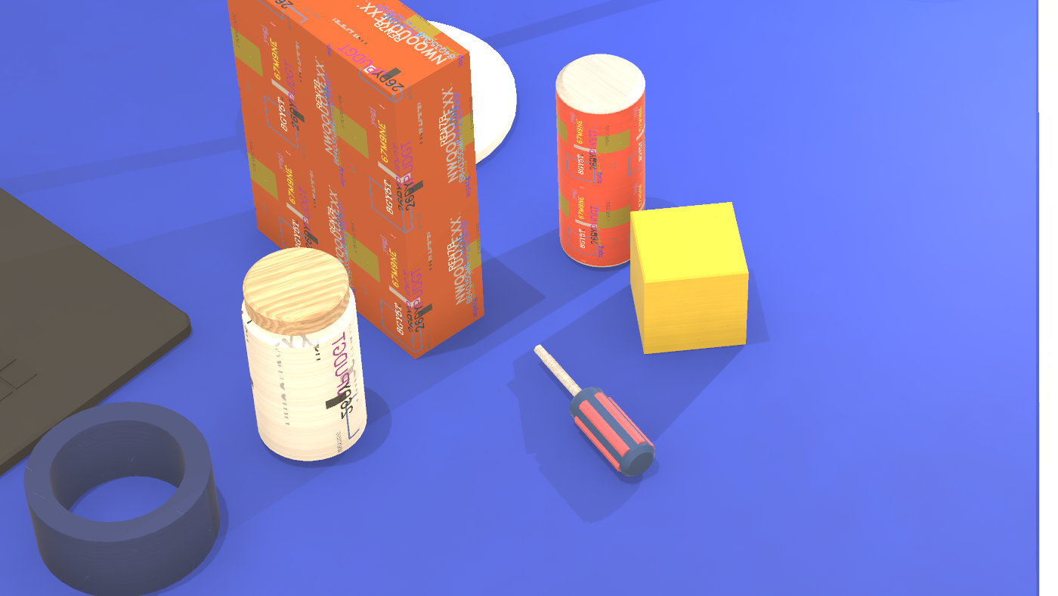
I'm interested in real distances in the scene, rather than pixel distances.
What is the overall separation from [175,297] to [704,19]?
42.5 cm

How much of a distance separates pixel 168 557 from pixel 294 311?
15.3 cm

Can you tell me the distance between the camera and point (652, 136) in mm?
1813

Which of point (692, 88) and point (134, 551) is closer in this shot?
point (134, 551)

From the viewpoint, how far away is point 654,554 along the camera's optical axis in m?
1.56

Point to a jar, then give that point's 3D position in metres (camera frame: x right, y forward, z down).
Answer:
(304, 354), at (-0.125, 1.550, 0.031)

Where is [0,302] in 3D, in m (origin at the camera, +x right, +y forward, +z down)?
(-0.323, 1.703, 0.003)

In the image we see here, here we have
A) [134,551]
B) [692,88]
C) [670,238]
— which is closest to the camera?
[134,551]

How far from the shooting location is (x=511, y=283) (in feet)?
5.64

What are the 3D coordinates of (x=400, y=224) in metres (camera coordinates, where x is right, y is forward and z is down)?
(-0.074, 1.600, -0.042)

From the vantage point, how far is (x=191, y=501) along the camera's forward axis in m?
1.54

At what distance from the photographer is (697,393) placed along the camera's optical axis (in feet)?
5.41

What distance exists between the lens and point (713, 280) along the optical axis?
1635 millimetres

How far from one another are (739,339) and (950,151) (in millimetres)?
224

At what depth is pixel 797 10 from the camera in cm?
190.0

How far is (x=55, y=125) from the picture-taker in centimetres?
183.7

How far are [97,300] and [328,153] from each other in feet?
0.61

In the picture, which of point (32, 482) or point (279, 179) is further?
point (279, 179)
